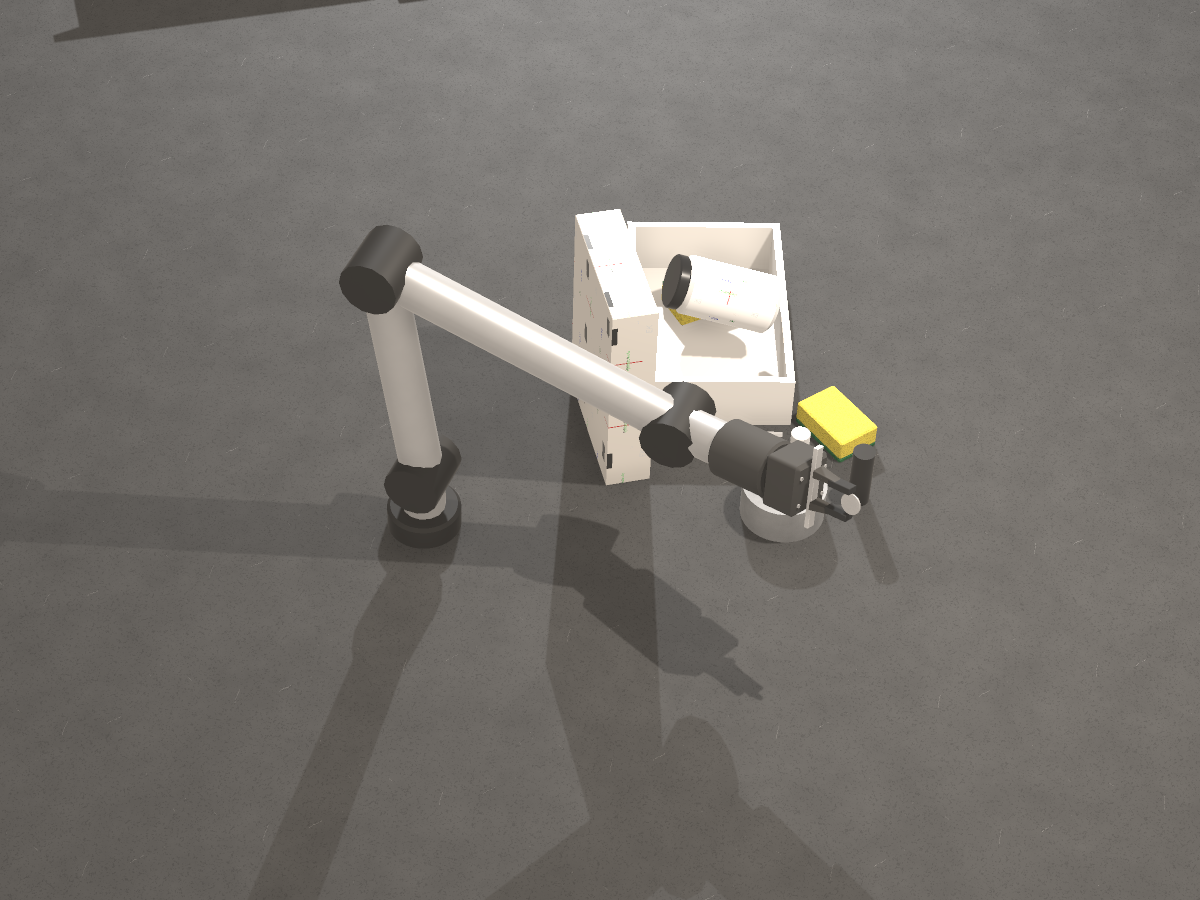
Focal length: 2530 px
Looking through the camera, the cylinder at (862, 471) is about 3.0 m away.
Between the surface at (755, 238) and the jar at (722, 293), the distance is 0.2 m.
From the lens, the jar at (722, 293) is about 3.2 m away.
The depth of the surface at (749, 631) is 2.9 m.
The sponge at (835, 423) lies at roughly 3.1 m from the camera.
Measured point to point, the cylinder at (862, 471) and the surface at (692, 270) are 0.3 m apart.
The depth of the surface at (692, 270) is 3.2 m.
